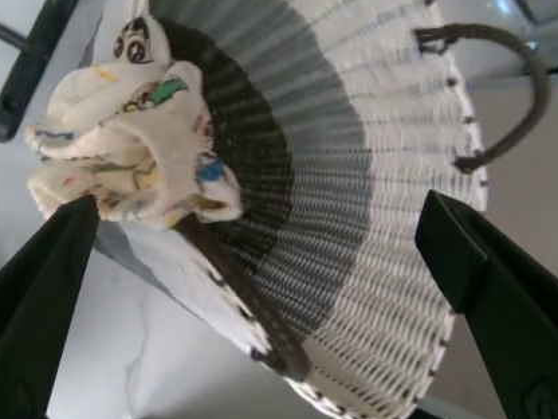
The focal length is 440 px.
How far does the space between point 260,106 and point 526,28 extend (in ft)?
3.67

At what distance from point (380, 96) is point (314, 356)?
0.30m

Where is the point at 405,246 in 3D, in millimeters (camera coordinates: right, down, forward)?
(143, 43, 519)

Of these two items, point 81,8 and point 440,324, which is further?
point 81,8

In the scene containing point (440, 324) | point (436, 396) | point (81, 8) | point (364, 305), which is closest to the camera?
point (440, 324)

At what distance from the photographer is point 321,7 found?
0.45 m

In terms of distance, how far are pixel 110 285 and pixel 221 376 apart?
0.30m

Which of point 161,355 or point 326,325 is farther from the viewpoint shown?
point 161,355

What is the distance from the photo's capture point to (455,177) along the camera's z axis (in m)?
0.47

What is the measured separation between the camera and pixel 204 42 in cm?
57.6

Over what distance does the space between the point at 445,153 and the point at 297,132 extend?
221 millimetres

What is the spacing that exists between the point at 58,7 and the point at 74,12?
2.6 cm

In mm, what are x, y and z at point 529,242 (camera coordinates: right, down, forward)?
(521, 70, 976)

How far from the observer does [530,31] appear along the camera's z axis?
1.38 metres

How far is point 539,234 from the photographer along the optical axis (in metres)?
0.97

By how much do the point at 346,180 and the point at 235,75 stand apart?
0.21 meters

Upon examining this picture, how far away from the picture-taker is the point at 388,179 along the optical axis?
1.779 feet

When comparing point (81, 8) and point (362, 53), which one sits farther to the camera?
point (81, 8)

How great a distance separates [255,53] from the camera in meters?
0.56

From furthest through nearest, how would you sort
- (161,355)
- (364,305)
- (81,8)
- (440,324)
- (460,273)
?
(161,355) > (81,8) > (364,305) > (440,324) > (460,273)

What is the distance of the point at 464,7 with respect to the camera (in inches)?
47.12

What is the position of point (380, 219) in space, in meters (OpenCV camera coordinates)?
(0.122, 0.013, 0.554)

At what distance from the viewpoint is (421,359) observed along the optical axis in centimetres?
46.4
